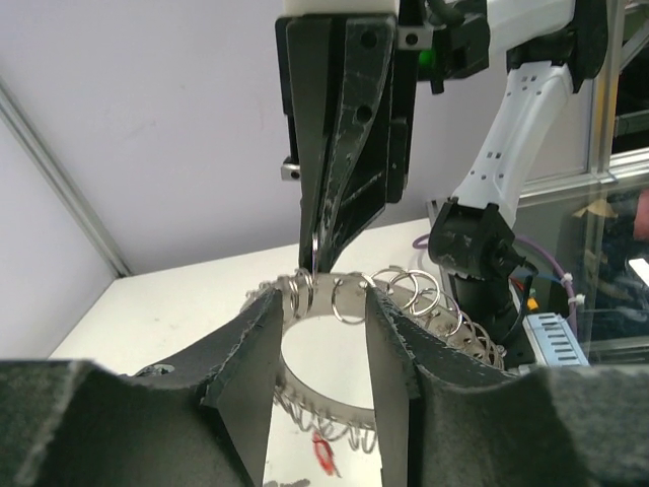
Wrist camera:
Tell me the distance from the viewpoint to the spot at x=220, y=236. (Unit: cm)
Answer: 86.6 centimeters
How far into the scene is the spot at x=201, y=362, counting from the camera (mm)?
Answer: 78 millimeters
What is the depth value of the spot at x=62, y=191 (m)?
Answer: 0.827 meters
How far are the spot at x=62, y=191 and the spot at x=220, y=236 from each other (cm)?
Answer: 34.0 centimeters
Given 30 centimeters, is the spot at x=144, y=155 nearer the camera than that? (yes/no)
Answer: No
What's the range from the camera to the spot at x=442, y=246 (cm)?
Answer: 44.1 centimeters
